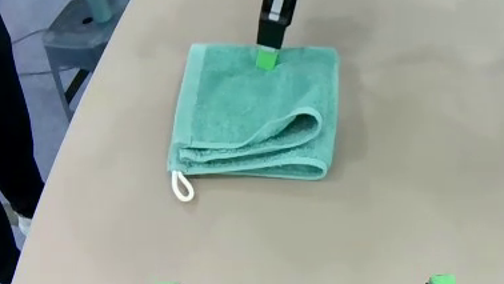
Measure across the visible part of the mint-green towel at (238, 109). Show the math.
Physical size ~ 17.7 cm
Endpoints: (177, 107), (336, 114)
Size in pixels = sqrt((336 - 177)**2 + (114 - 107)**2) = 159 px
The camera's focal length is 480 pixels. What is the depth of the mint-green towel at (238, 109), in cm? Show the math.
Distance = focal length * physical size / size in pixels = 480 * 17.7 / 159 = 53.4 cm
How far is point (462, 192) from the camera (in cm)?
46.5
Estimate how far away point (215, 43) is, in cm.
59.8
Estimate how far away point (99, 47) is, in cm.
130.4
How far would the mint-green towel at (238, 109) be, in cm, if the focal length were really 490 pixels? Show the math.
Distance = focal length * physical size / size in pixels = 490 * 17.7 / 159 = 54.5 cm
